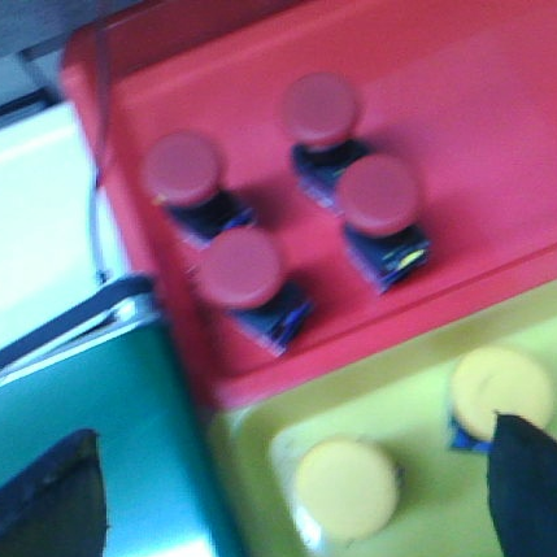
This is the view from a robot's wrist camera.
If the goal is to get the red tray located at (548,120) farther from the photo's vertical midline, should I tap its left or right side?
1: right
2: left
2
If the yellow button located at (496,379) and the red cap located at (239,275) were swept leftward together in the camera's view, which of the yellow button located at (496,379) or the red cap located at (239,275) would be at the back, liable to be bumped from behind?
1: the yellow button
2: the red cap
1
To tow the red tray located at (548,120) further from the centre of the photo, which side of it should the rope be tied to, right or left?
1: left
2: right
2
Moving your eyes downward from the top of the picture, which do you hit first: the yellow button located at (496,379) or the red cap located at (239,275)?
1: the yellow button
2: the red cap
2
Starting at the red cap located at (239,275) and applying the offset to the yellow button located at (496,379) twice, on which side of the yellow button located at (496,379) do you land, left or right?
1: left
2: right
2
